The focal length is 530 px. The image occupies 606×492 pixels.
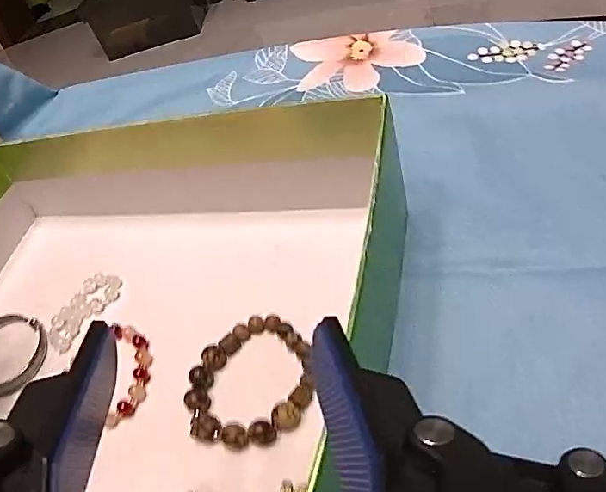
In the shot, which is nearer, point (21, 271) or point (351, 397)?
point (351, 397)

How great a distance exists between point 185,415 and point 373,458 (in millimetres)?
169

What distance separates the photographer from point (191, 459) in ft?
0.701

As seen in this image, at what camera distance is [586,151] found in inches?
10.95

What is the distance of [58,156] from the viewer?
30.8 centimetres

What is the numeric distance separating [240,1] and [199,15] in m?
0.184

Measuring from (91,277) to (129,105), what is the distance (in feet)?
0.685

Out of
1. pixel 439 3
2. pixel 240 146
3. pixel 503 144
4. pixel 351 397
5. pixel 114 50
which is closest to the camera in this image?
pixel 351 397

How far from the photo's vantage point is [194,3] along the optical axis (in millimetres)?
1629

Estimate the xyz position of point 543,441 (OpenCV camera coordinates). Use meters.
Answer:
(0.097, 0.078, 0.185)

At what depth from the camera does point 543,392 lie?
0.653ft

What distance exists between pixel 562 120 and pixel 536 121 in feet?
0.058

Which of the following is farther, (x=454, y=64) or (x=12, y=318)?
(x=454, y=64)

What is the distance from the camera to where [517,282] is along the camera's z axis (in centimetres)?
23.8

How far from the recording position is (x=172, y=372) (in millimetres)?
248

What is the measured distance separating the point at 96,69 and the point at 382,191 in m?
1.797

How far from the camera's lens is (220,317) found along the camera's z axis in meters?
0.265

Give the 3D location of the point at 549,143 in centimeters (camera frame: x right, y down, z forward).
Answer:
(15.1, -5.8, 29.1)

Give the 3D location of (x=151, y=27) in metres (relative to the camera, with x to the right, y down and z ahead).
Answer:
(-0.501, -0.745, 1.642)

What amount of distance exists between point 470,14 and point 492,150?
48.17 inches

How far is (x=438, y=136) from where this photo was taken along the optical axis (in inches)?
12.61

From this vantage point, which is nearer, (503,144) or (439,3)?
(503,144)

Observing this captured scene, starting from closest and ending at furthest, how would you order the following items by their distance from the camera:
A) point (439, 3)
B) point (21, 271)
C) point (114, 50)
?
point (21, 271), point (439, 3), point (114, 50)
